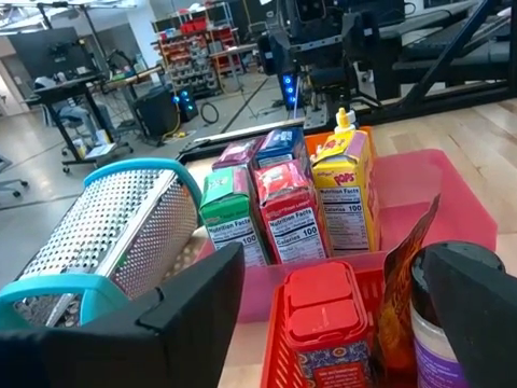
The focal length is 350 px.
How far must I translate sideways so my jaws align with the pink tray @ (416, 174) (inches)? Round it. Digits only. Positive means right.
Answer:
+5
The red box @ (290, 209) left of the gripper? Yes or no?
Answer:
yes
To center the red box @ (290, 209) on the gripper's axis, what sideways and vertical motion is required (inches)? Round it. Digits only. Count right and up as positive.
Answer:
[-1, -2]
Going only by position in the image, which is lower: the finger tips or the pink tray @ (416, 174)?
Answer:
the finger tips
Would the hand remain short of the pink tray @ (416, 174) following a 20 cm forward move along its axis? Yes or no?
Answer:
yes
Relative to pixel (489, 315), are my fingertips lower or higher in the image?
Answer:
higher
